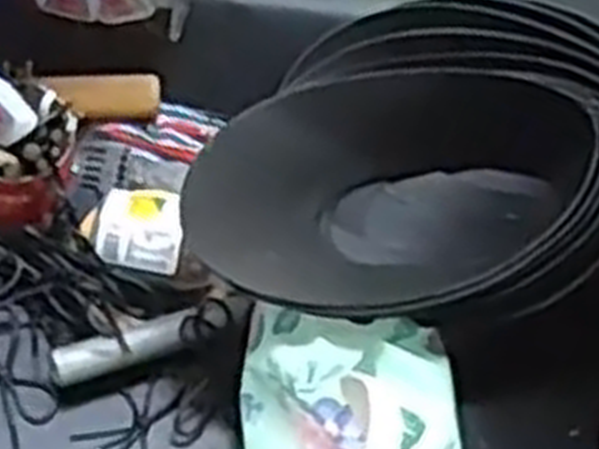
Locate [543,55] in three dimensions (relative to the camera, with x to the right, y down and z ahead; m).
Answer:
(0.135, -0.095, 0.713)

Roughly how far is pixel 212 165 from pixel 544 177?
230 millimetres

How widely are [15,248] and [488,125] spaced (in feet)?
0.94

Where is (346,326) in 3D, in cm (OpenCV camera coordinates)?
(2.3, 5.2, 63.5)

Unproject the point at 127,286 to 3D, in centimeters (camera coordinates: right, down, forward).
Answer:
(-9.6, 3.5, 68.5)

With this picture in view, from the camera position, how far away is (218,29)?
74.1 centimetres

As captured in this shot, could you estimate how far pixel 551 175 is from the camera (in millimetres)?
771

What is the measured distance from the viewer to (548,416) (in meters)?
0.72

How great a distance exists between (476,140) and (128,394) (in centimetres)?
25.4

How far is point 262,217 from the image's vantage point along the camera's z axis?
2.155 ft

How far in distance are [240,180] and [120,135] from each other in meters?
0.11

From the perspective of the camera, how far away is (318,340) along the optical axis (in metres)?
0.63

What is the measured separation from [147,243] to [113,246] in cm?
1.8

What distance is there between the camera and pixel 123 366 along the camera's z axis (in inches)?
25.90

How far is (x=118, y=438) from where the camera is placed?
0.66 meters

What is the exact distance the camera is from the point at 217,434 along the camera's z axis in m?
0.67

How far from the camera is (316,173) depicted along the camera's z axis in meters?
0.69

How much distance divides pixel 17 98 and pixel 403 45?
0.710 ft
